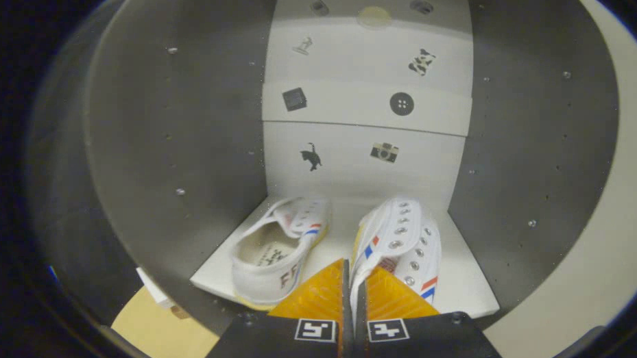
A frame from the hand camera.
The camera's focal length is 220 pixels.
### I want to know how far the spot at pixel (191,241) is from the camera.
Roughly 8.7 inches

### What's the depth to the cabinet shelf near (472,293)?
Roughly 6.8 inches

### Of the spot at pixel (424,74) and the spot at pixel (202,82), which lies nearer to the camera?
The spot at pixel (202,82)

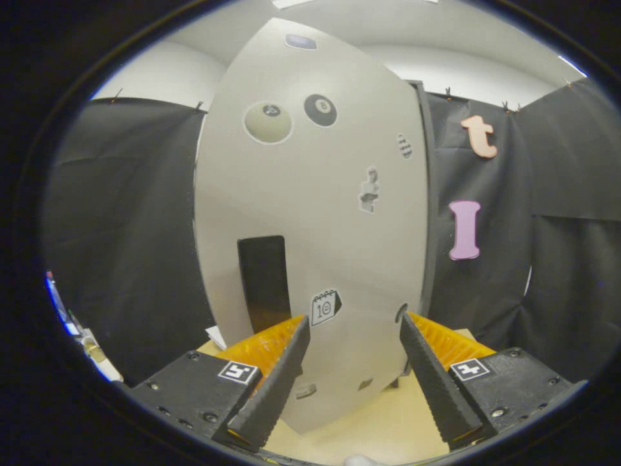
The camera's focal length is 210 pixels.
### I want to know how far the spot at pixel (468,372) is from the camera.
Roughly 2.1 inches

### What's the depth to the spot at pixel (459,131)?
Roughly 25.6 inches

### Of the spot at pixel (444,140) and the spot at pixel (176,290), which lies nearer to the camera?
The spot at pixel (444,140)

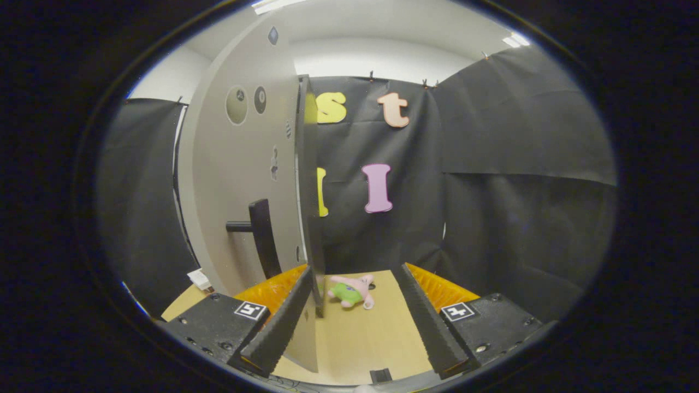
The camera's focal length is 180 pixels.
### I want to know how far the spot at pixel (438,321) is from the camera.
Roughly 2.7 inches

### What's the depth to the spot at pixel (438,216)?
Roughly 37.2 inches

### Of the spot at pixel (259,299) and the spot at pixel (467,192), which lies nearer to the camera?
The spot at pixel (259,299)

